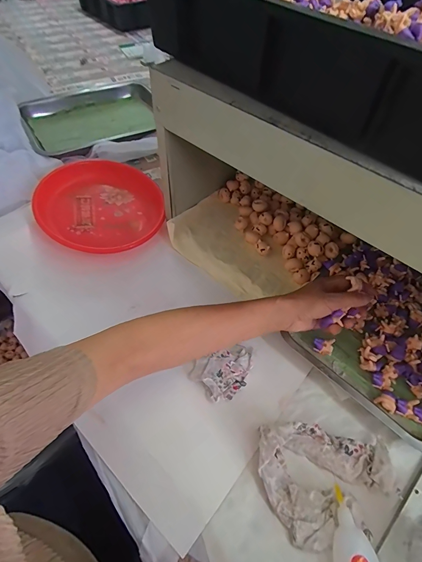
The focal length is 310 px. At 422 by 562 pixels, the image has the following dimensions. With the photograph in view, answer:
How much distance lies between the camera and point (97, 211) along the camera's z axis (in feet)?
1.976

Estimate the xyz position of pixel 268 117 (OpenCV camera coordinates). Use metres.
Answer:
(0.062, -0.174, 0.327)

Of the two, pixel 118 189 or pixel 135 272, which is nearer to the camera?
pixel 135 272

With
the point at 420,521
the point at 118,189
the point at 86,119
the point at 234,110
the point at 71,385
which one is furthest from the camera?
the point at 86,119

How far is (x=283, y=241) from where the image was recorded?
58.5 centimetres

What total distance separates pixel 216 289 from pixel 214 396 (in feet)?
0.611

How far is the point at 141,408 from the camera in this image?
0.421 m

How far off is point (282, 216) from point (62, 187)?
1.425 feet

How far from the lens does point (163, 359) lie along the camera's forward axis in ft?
1.207

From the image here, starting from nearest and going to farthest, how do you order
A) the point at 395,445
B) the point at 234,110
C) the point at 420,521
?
the point at 420,521, the point at 395,445, the point at 234,110

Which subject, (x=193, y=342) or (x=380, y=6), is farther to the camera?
(x=380, y=6)

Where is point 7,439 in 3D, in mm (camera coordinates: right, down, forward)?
(-148, 115, 223)

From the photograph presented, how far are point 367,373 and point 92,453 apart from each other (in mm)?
390

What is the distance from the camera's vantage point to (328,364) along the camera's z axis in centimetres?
45.3

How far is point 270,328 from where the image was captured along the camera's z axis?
0.420 meters

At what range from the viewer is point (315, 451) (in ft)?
1.270

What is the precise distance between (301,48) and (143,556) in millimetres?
576

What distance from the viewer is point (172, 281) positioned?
546 mm

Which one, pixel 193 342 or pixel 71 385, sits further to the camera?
pixel 193 342

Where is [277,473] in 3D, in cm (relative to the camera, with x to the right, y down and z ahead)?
(8.1, 23.6, 37.4)

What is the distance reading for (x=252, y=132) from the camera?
0.553 m

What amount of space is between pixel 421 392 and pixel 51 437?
453 millimetres

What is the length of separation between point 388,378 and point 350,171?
41.0 cm
